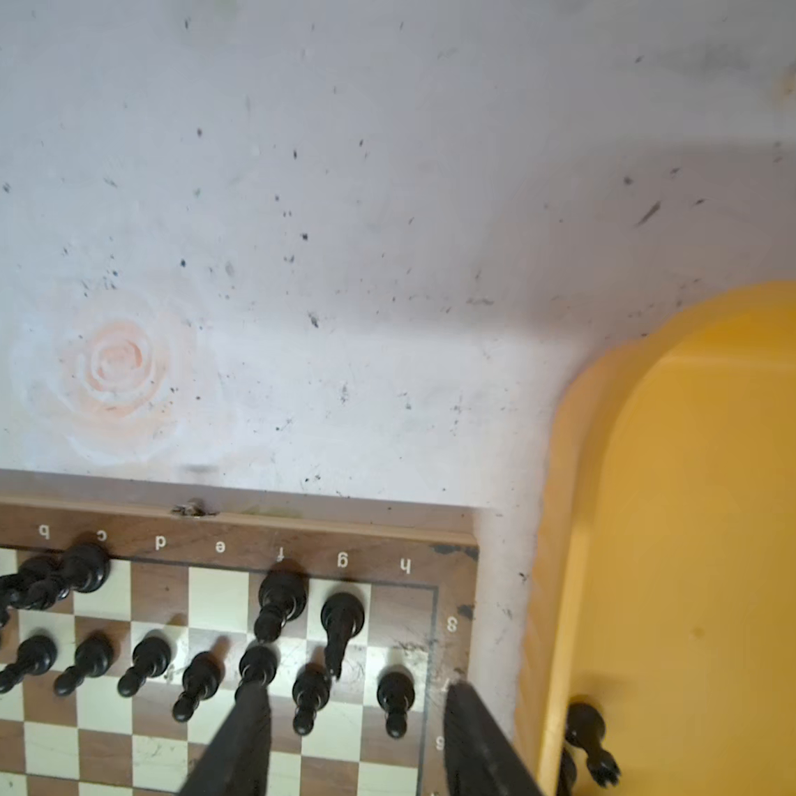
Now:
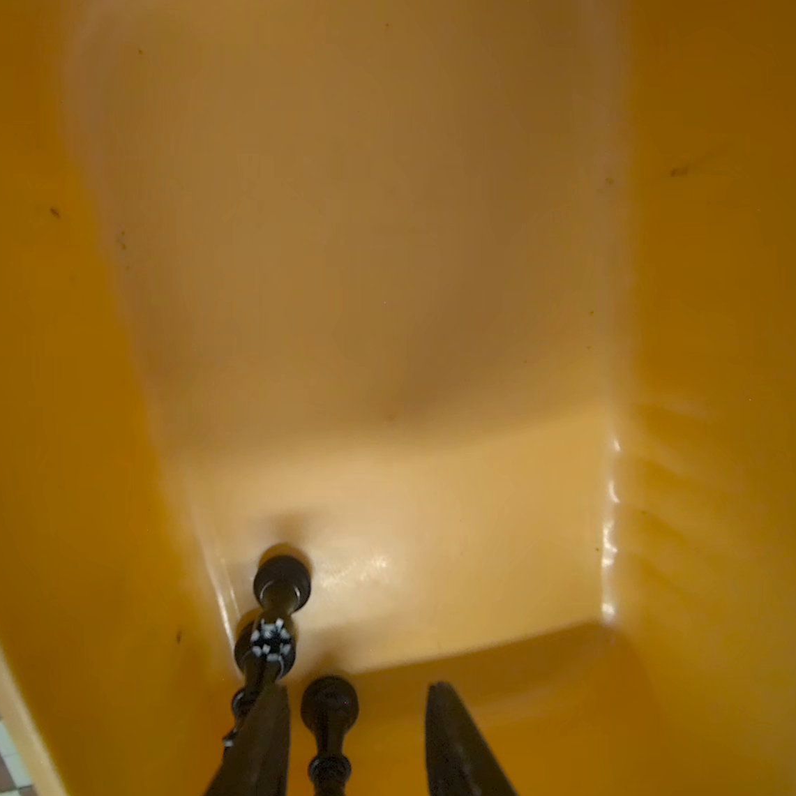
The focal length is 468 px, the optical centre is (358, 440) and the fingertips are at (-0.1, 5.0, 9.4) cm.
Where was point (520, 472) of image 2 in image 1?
[777, 699]
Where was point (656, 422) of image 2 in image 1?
out of view
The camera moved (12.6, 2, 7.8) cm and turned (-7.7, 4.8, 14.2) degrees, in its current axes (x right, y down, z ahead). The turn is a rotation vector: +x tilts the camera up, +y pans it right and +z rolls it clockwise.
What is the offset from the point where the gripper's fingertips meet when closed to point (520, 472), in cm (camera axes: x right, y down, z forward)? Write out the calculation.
Same point in image 1: (777, 699)
Lens distortion: small
Corrected for the turn = (777, 699) rotated by (7.7, -4.8, -14.2) degrees = (731, 517)
Parallax in x = 731 − 520 = 211 px
Pixels from centre = 731 − 358 = 373 px
Depth = (focal length × move right − pixels from centre × move ahead) ÷ parallax = (468 × 12.6 − 373 × 7.8) ÷ 211 = (5896.8 − 2909.4) ÷ 211 = 2987.4 ÷ 211 = 14.2 cm
Right of the camera = (x − centre x) × depth ÷ focal length = (520 − 358) × 14.2 ÷ 468 = 4.9 cm
Down from the camera = (y − centre y) × depth ÷ focal length = (472 − 440) × 14.2 ÷ 468 = 1.0 cm
Offset = (right, down, depth) − fingertips = (4.9, 1.0, 14.2) − (-0.1, 5.0, 9.4) = (5.0, -4.0, 4.8) cm
Between the fingers? no
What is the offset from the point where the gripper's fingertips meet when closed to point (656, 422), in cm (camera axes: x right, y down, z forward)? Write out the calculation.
Same point in image 1: out of view, so can't triangulate
Estimated depth ≈ 13.1 cm
Right of the camera = (x − centre x) × depth ÷ focal length = (656 − 358) × 13.1 ÷ 468 = 8.3 cm
Down from the camera = (y − centre y) × depth ÷ focal length = (422 − 440) × 13.1 ÷ 468 = -0.5 cm
Offset = (right, down, depth) − fingertips = (8.3, -0.5, 13.1) − (-0.1, 5.0, 9.4) = (8.4, -5.5, 3.7) cm
Between the fingers? no
